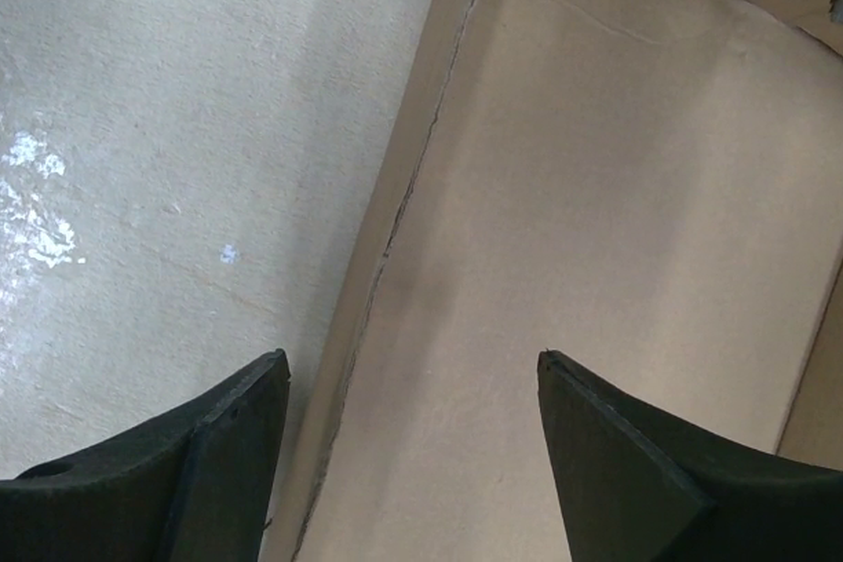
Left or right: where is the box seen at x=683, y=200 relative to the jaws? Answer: right
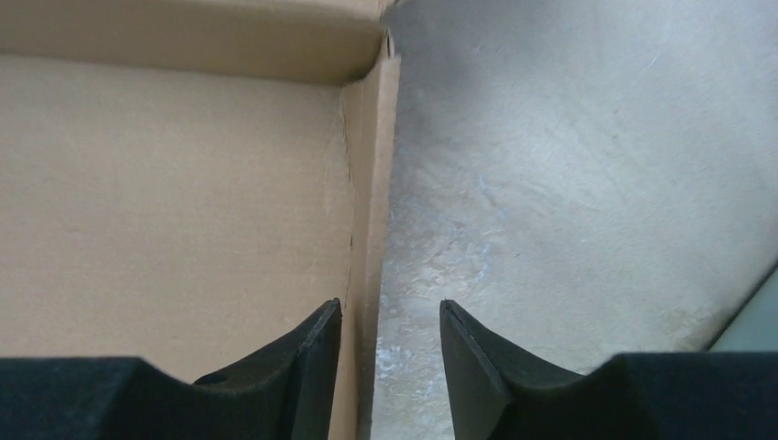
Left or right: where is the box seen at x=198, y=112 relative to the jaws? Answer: left
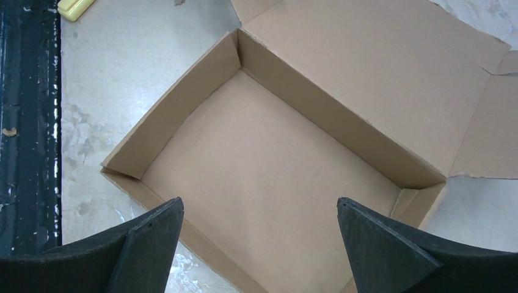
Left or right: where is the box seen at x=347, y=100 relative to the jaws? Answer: right
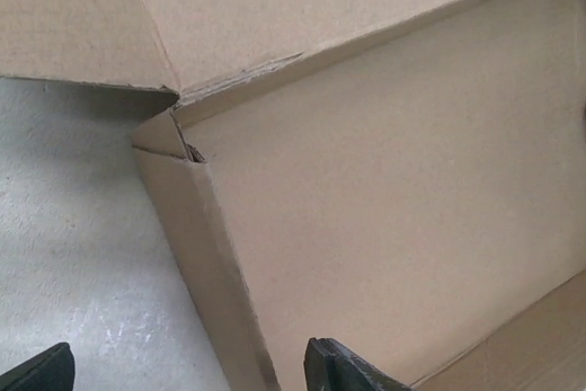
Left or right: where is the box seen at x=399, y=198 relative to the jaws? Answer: right
